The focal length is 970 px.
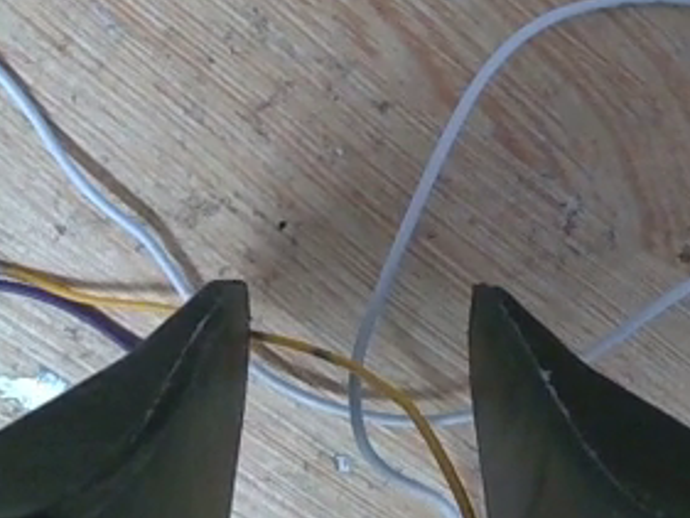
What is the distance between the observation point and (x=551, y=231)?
0.511 feet

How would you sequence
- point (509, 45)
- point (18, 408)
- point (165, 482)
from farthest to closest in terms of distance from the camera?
point (18, 408) > point (509, 45) > point (165, 482)

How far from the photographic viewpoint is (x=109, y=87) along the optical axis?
153 mm

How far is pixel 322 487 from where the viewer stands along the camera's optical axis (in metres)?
0.173

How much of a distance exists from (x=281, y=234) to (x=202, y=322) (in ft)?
0.130

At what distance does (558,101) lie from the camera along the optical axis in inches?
5.86

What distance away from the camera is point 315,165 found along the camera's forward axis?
0.508 feet

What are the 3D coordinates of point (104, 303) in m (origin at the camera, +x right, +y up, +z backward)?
(-0.040, -0.007, -0.165)

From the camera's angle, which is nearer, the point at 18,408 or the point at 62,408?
the point at 62,408

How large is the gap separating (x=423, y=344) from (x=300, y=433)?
1.06 inches

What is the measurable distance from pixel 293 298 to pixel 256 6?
48mm

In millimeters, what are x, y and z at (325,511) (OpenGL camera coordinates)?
(-3, -45, -175)

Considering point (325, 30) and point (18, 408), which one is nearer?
point (325, 30)

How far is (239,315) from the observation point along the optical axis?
134 millimetres

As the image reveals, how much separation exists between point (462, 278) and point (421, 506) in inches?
1.71

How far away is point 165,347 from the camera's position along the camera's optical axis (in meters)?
0.114

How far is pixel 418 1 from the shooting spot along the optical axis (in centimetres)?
14.5

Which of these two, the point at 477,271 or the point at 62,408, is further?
the point at 477,271

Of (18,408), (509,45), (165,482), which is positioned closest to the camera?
(165,482)

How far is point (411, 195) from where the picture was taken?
0.155 m

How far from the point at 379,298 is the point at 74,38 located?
0.064 metres

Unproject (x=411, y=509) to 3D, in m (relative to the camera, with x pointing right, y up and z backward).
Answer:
(0.012, -0.044, -0.174)

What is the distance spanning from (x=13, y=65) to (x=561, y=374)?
0.328ft
